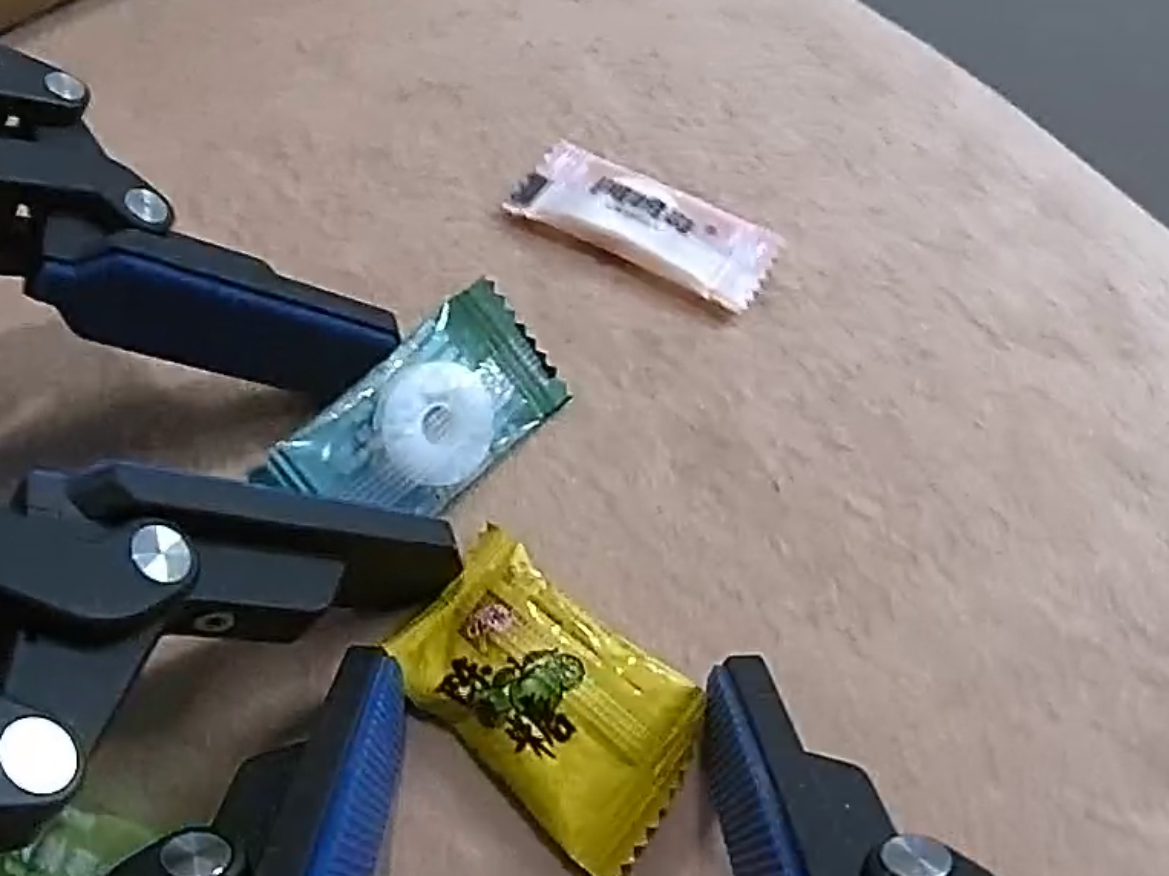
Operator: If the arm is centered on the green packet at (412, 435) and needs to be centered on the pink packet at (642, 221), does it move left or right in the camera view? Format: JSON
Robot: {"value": "right"}
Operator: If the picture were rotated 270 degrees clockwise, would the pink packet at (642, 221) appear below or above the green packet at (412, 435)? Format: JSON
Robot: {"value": "above"}
